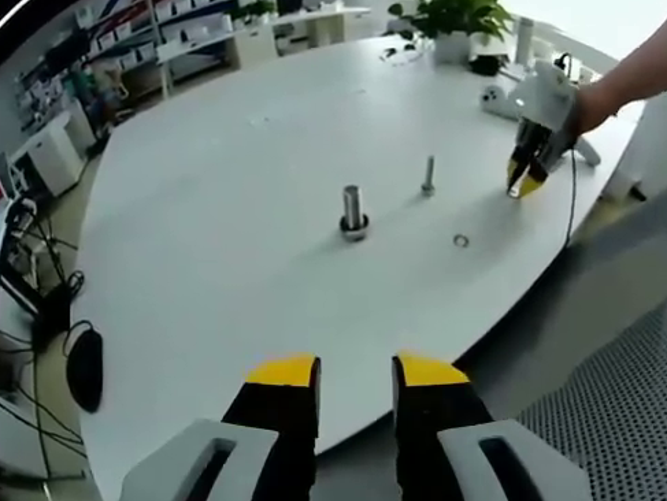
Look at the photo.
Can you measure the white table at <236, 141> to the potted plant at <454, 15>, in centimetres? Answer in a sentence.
The distance of the white table at <236, 141> from the potted plant at <454, 15> is about 77.3 cm.
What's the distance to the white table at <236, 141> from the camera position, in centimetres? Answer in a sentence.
The distance between the lens and the white table at <236, 141> is 54.6 cm.
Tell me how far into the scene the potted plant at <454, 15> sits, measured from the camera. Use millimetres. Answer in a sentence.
Measured from the camera, the potted plant at <454, 15> is 628 mm away.
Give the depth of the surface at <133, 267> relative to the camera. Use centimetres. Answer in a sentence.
Seen from the camera, the surface at <133, 267> lies at a depth of 36.4 cm.
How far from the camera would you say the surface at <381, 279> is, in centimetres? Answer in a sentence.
Relative to the camera, the surface at <381, 279> sits at a depth of 31.3 cm.
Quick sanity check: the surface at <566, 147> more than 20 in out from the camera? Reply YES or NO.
NO
